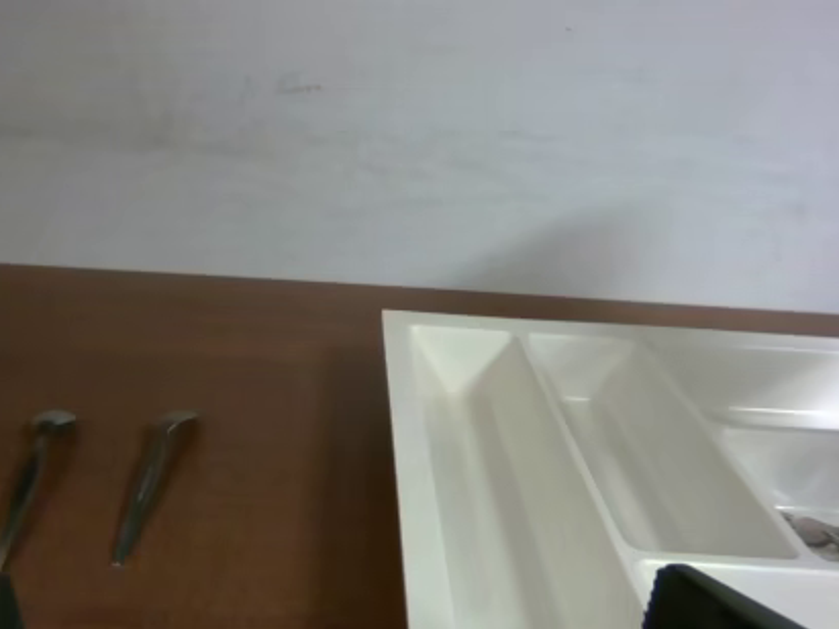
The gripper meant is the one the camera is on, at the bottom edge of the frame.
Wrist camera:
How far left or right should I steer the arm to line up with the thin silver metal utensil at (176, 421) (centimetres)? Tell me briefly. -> Close to 10 centimetres left.
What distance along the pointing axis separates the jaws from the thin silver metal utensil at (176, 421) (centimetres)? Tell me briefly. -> The thin silver metal utensil at (176, 421): 29 centimetres.
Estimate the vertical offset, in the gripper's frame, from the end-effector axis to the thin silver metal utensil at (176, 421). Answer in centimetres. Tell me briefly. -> You'd move 14 centimetres down.
